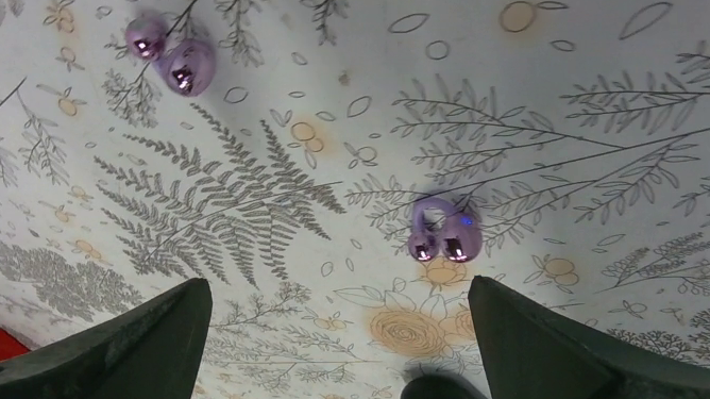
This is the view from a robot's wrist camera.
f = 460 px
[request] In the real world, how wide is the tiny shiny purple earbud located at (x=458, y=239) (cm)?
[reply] roughly 2.5 cm
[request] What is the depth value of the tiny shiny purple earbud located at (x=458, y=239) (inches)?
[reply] Close to 6.5 in.
